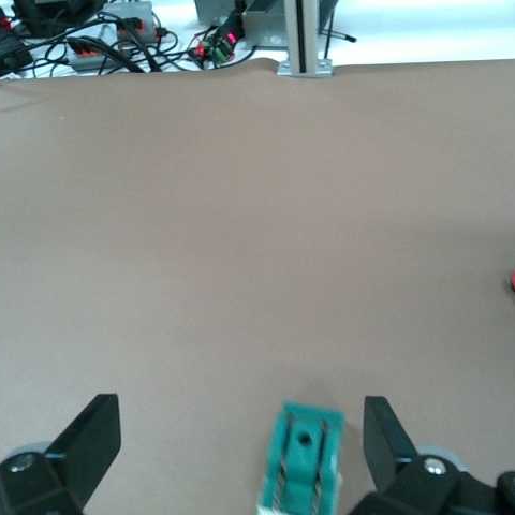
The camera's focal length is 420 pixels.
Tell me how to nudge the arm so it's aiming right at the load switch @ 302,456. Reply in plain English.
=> Roughly 0.031 m right and 0.059 m down.
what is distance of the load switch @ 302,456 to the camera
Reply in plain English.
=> The depth is 0.244 m.
